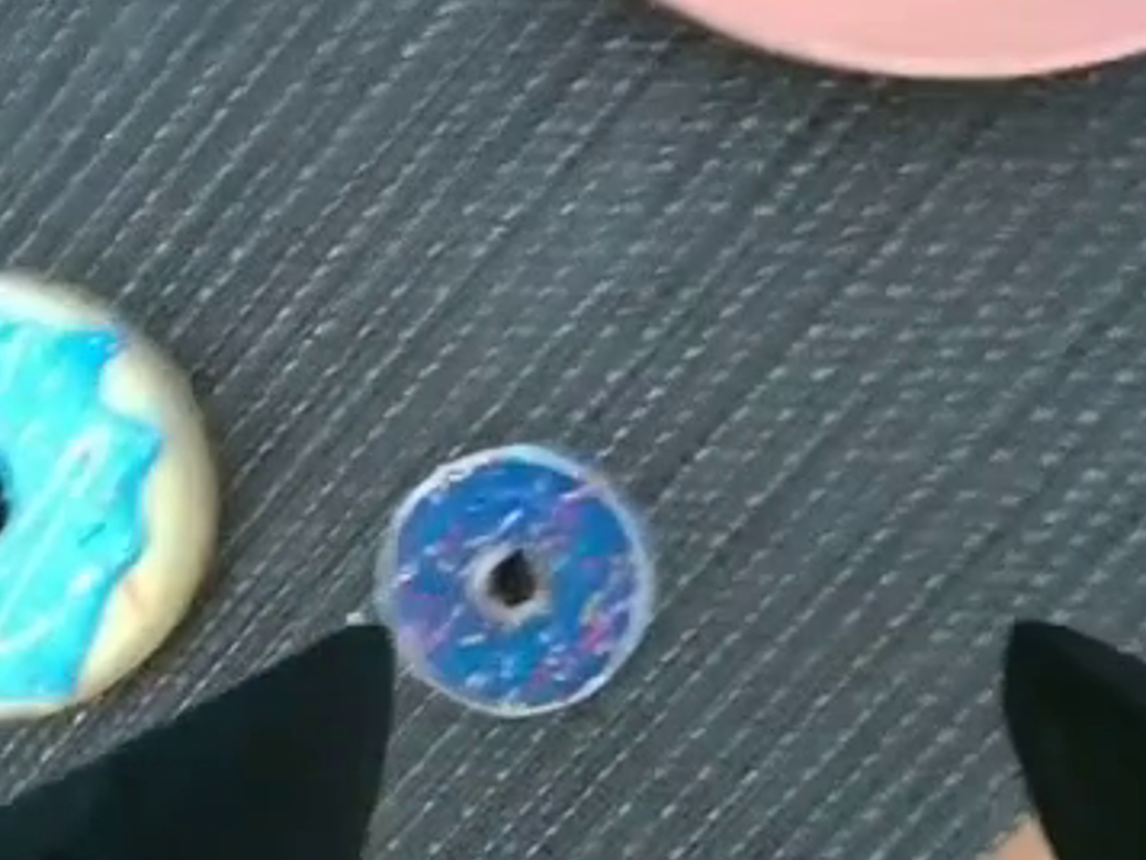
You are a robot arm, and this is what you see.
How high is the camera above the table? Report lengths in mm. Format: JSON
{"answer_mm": 199}
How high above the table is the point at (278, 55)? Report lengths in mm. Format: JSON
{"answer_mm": 0}
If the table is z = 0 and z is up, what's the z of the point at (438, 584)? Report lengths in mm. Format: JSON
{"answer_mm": 16}
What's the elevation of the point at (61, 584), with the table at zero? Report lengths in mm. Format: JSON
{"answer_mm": 28}
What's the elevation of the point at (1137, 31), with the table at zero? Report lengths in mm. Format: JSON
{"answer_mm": 23}
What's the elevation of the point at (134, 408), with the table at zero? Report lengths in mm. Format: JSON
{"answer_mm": 25}
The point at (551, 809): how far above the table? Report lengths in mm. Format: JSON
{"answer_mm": 0}
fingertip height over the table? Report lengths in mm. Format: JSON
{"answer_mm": 91}
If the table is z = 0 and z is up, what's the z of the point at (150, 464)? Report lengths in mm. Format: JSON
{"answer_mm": 25}
